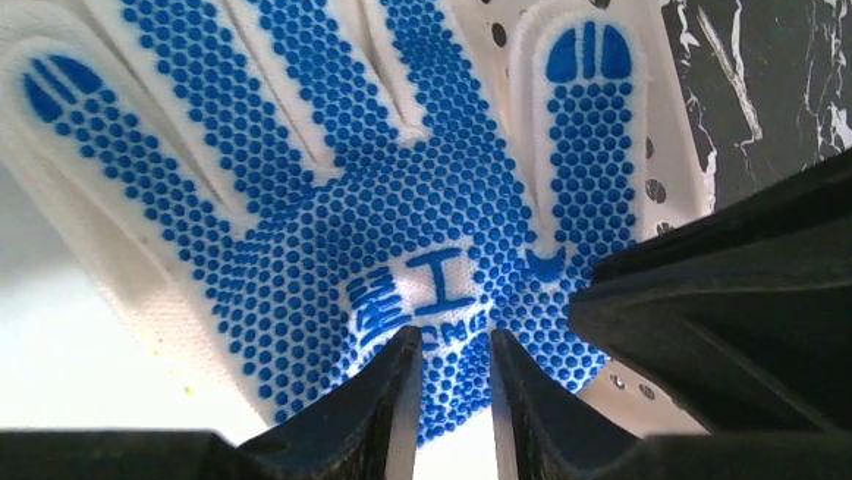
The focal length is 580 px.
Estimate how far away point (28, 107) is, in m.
0.131
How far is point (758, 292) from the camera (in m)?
0.105
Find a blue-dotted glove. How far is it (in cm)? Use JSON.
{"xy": [327, 204], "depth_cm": 15.7}
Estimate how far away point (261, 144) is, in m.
0.156
